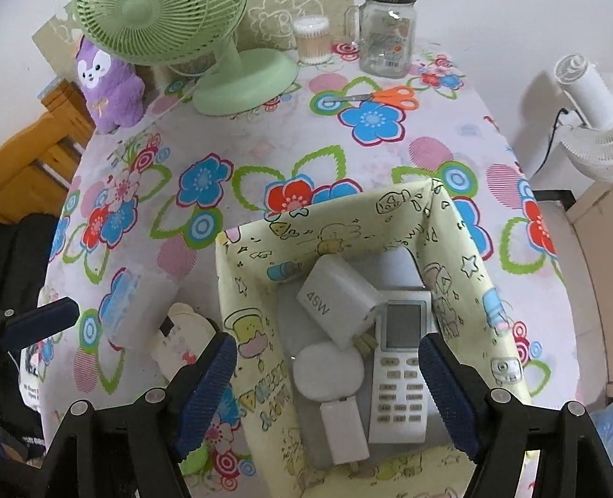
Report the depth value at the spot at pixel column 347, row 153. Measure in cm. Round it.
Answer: Approximately 31 cm
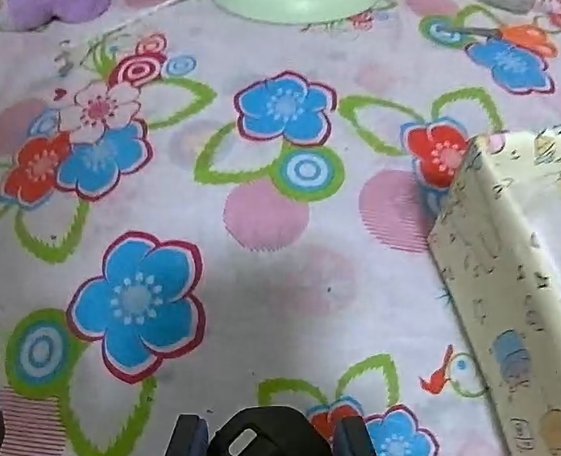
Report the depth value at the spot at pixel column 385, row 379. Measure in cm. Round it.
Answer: Approximately 25 cm
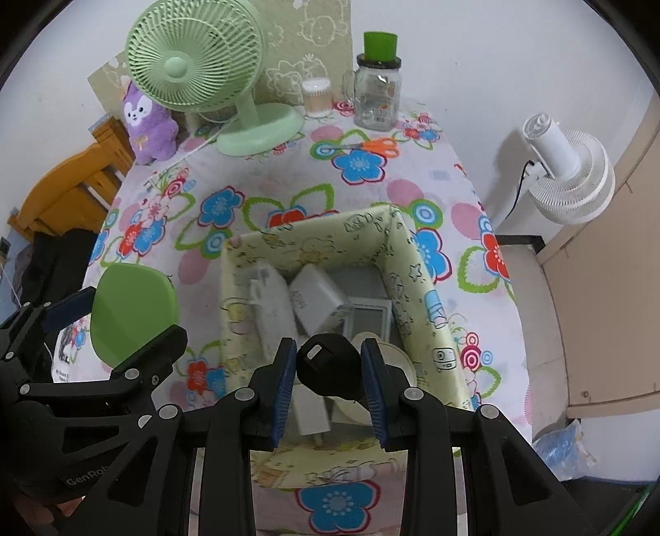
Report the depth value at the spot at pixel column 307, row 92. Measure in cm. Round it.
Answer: Approximately 37 cm
